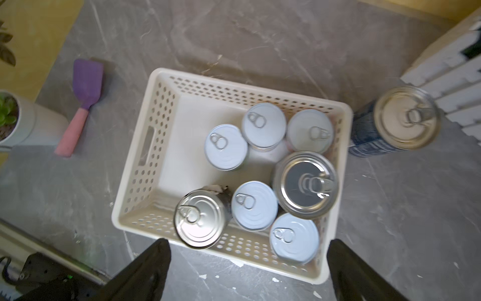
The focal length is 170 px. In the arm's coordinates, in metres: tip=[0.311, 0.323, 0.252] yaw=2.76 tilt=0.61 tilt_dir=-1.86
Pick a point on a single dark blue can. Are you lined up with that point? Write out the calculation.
Single dark blue can: pixel (395, 122)
Where the gripper would land if it went straight down: (253, 202)
Gap right in the image ~ 0.196 m
Gap up in the image ~ 0.108 m
Image right, in the arm's axes = (cos(yaw), sin(yaw)) = (cos(2.76), sin(2.76)) = (-0.928, 0.372)
Image up, in the arm's axes = (-sin(yaw), cos(yaw)) = (-0.372, -0.928)
Move = gap right * image right + gap up * image up = 0.196 * (-0.928, 0.372) + 0.108 * (-0.372, -0.928) = (-0.222, -0.027) m
Target = tip + move = (0.311, 0.323) + (-0.222, -0.027) = (0.089, 0.296) m
Length of the move = sqrt((-0.222)**2 + (-0.027)**2) = 0.224 m
Lined up (within 0.02 m)? 0.224 >= 0.02, so no
